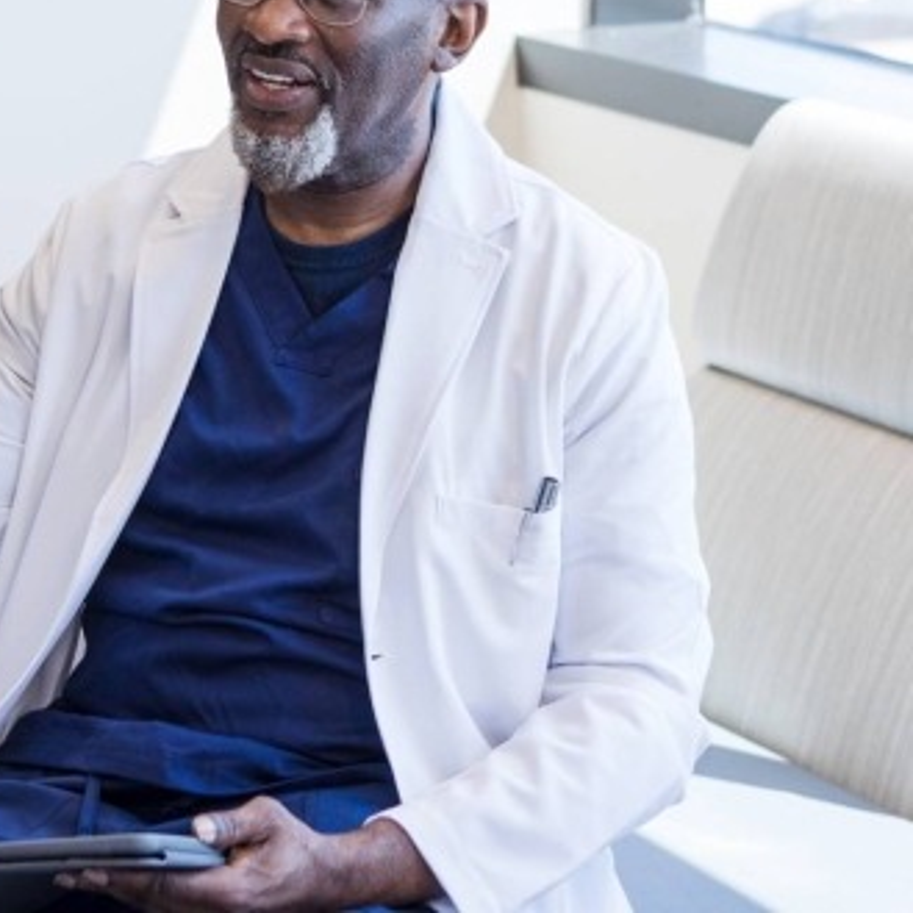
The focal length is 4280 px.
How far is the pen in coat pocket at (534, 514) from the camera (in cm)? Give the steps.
Opposite edges: (552, 476), (513, 565)
True size ~ 7.2 cm
Size in the image = sqrt((552 - 513)**2 + (565 - 476)**2) = 97 px
Depth = focal length * true size / size in the image = 4280 * 7.2 / 97 = 317.7 cm
